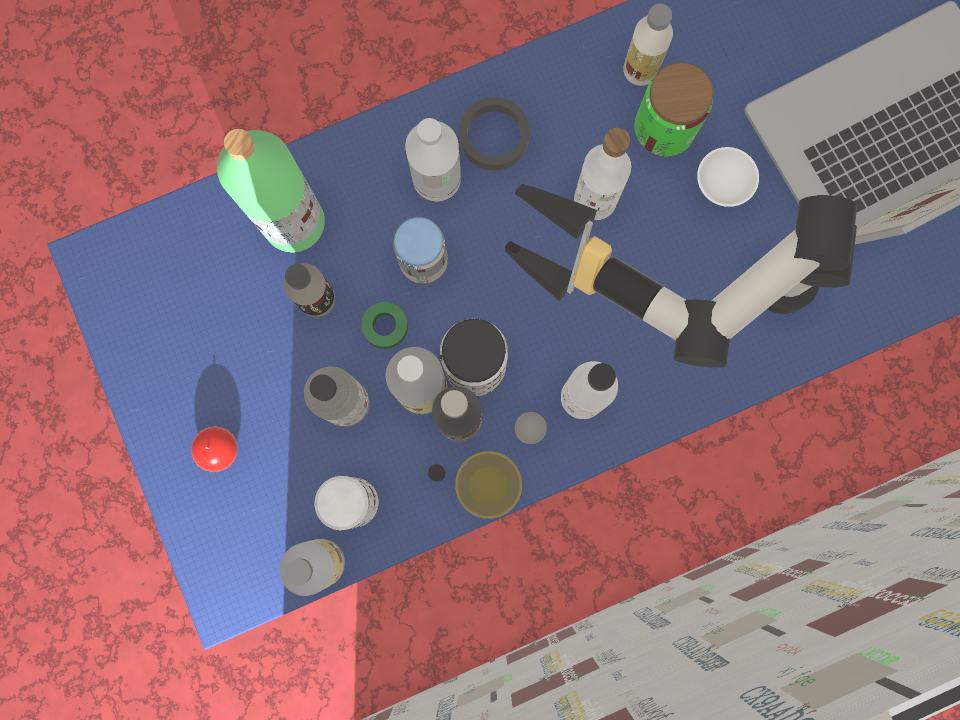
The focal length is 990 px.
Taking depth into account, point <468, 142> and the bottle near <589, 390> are 0.42 metres apart.
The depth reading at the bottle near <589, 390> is 1.15 metres.
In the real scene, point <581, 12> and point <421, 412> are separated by 1.29 metres, point to point.
